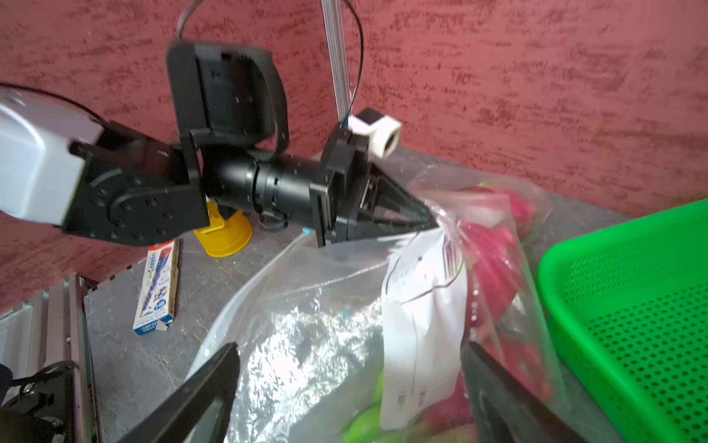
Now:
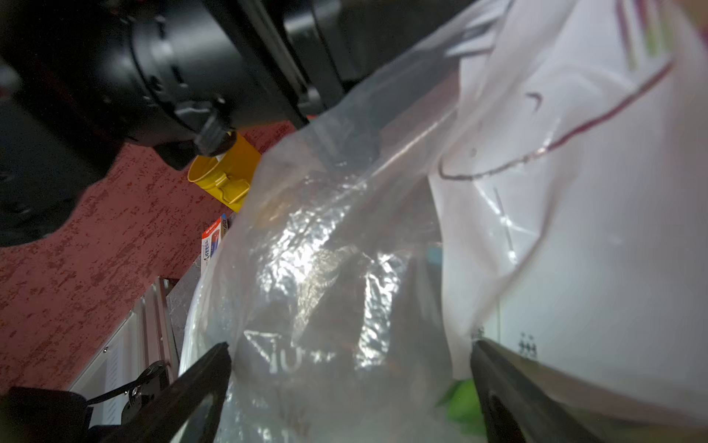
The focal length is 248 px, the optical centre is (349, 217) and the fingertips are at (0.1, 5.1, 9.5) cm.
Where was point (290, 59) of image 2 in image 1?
[329, 218]
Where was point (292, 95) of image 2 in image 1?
[323, 228]
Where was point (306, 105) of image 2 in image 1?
[329, 236]
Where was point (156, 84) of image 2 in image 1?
[258, 196]
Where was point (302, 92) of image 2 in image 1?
[328, 229]
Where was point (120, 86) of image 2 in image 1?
[237, 185]
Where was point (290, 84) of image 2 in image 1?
[324, 223]
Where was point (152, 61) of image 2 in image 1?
[264, 187]
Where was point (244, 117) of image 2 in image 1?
[293, 224]
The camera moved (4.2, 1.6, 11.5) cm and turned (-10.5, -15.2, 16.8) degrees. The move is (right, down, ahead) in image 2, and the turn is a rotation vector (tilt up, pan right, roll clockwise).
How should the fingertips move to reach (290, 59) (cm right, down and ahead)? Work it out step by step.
Match in image 1: (329, 218)
Lens distortion: small, but non-square pixels can throw off triangulation
Depth ≈ 7.7 cm
Right of the camera ≈ -1.8 cm
Down from the camera ≈ -4.6 cm
Offset = (right, down, depth) − fingertips = (-1.8, -4.6, 7.7) − (0.1, 5.1, 9.5) = (-1.9, -9.7, -1.8) cm
Would closing now pinch that exact spot? no
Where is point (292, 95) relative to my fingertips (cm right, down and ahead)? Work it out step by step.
Match in image 1: (323, 228)
Lens distortion: small, but non-square pixels can throw off triangulation
Depth ≈ 8.6 cm
Right of the camera ≈ -2.0 cm
Down from the camera ≈ -3.9 cm
Offset = (right, down, depth) − fingertips = (-2.0, -3.9, 8.6) − (0.1, 5.1, 9.5) = (-2.1, -9.0, -0.9) cm
Would closing now pinch that exact spot? no
